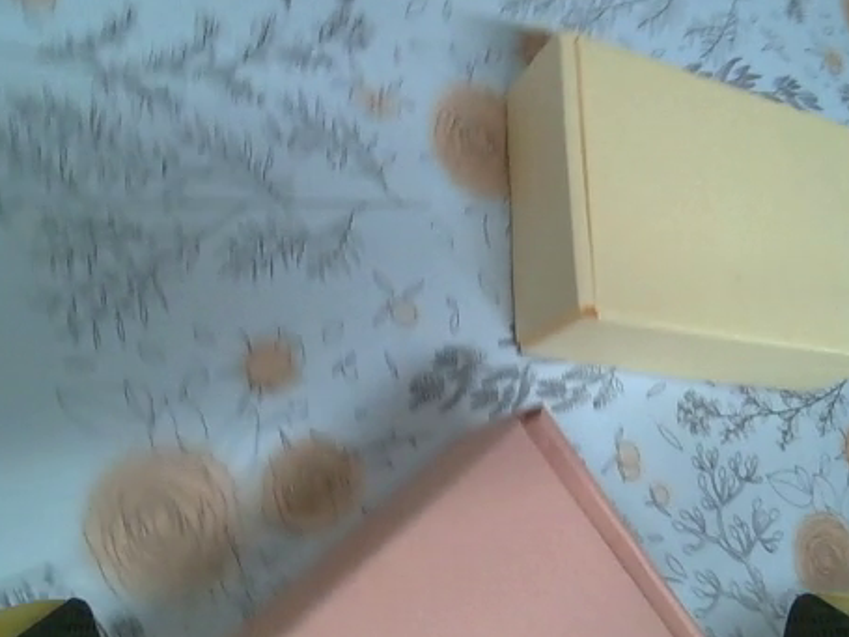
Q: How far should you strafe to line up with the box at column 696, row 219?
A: Right by 9.1 centimeters.
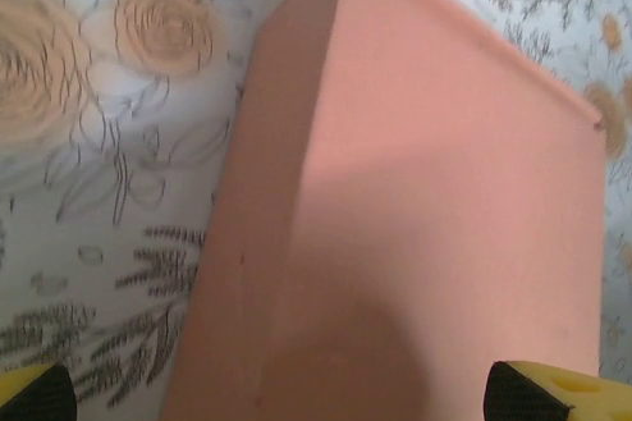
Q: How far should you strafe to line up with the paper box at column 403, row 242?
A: Right by 2.5 centimeters.
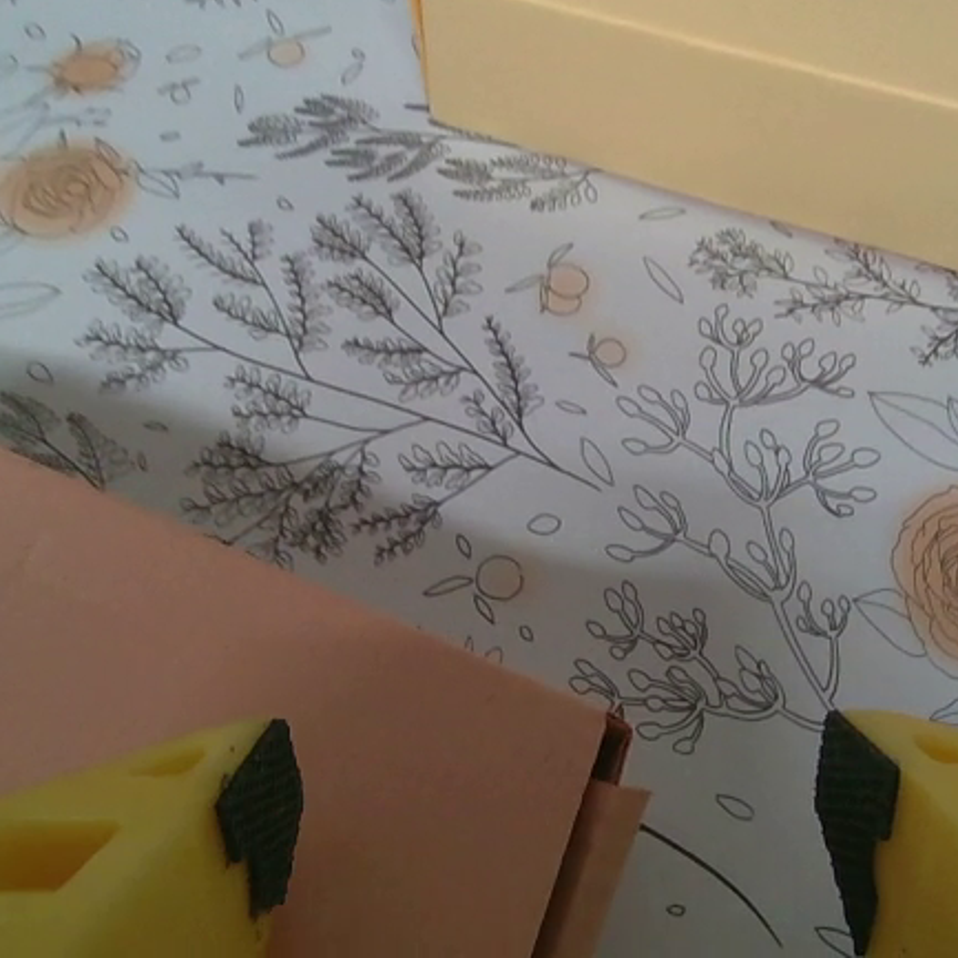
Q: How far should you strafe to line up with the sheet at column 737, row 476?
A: Right by 3.8 centimeters.
